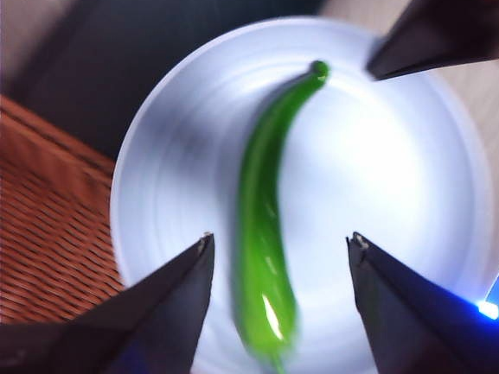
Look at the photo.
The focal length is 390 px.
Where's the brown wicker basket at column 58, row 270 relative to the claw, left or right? left
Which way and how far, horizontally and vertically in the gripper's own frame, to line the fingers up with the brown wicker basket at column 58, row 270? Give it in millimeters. left by 155, down by 91
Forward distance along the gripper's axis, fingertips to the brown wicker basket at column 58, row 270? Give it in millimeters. 115
